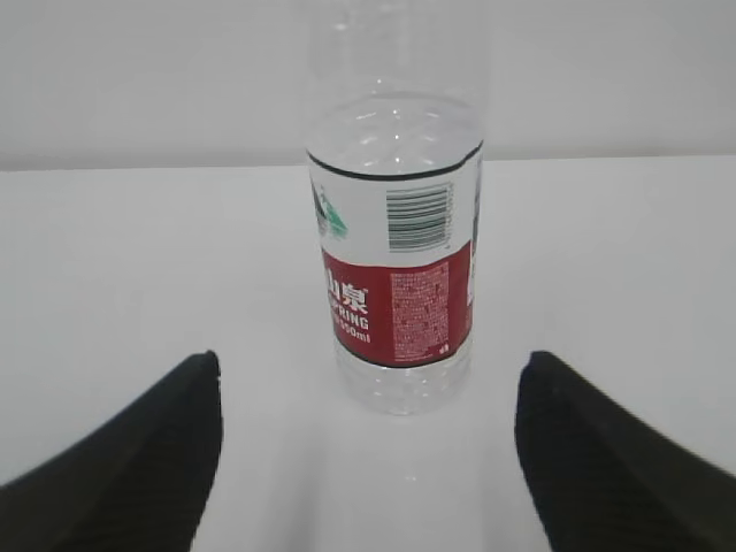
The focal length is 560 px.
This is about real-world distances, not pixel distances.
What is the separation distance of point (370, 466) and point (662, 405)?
5.19 inches

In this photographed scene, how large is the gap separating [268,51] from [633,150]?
0.29m

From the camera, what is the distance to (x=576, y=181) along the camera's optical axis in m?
0.41

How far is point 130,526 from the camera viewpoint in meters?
0.08

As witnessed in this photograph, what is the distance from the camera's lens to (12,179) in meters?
0.46

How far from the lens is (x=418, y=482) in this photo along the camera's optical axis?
0.754 ft

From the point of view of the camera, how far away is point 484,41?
1.298ft

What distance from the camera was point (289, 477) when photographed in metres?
0.24

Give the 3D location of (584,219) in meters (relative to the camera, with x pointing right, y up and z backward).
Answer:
(0.140, 0.024, -0.369)

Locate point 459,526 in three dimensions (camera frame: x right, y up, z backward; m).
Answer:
(0.034, -0.102, -0.215)

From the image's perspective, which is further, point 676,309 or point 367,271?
point 676,309

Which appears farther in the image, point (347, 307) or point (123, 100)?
point (123, 100)

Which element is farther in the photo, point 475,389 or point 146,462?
point 475,389

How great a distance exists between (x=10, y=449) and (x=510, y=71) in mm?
374

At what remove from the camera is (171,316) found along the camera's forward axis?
1.048ft

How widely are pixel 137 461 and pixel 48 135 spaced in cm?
46.4

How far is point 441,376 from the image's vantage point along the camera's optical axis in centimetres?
24.6
